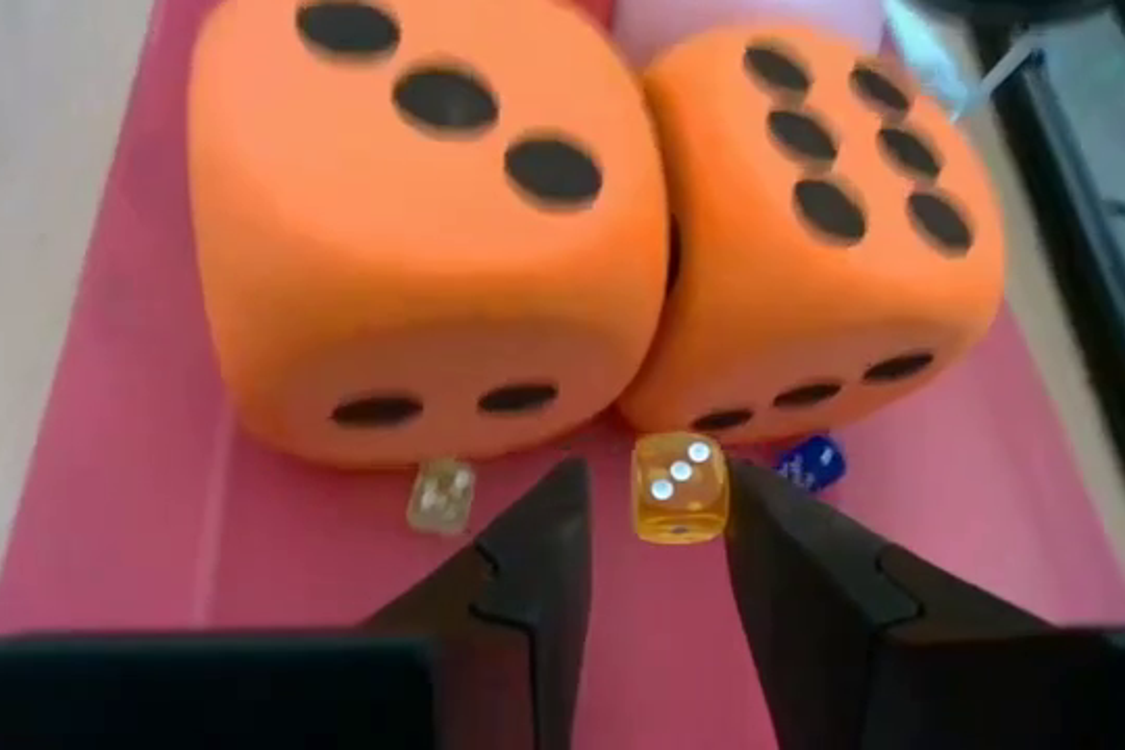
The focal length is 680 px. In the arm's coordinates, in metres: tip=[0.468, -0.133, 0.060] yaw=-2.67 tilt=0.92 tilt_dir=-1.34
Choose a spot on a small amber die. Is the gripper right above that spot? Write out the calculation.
Small amber die: pixel (678, 490)
Spot straight below the gripper: (665, 488)
Offset right in the image ≈ 0.000 m
Offset up in the image ≈ -0.003 m
Image right, in the arm's axes = (cos(yaw), sin(yaw)) = (cos(-2.67), sin(-2.67)) = (-0.891, -0.454)
Image up, in the arm's axes = (-sin(yaw), cos(yaw)) = (0.454, -0.891)
Move = offset right · image right + offset up · image up = 0.000 · (-0.891, -0.454) + (-0.003) · (0.454, -0.891) = (-0.001, 0.003) m
New position = tip + move = (0.468, -0.133) + (-0.001, 0.003) = (0.467, -0.130) m
Length of the move = √((-0.001)² + 0.003²) = 0.003 m
Lined up (within 0.02 m)? 0.003 < 0.02, so yes
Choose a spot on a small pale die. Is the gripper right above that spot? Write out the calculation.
Small pale die: pixel (436, 496)
Spot straight below the gripper: (665, 488)
Offset right in the image ≈ -0.032 m
Offset up in the image ≈ 0.014 m
Image right, in the arm's axes = (cos(yaw), sin(yaw)) = (cos(-2.67), sin(-2.67)) = (-0.891, -0.454)
Image up, in the arm's axes = (-sin(yaw), cos(yaw)) = (0.454, -0.891)
Move = offset right · image right + offset up · image up = -0.032 · (-0.891, -0.454) + 0.014 · (0.454, -0.891) = (0.035, 0.002) m
New position = tip + move = (0.468, -0.133) + (0.035, 0.002) = (0.503, -0.131) m
Length of the move = √(0.035² + 0.002²) = 0.035 m
Lined up (within 0.02 m)? 0.035 ≥ 0.02, so no
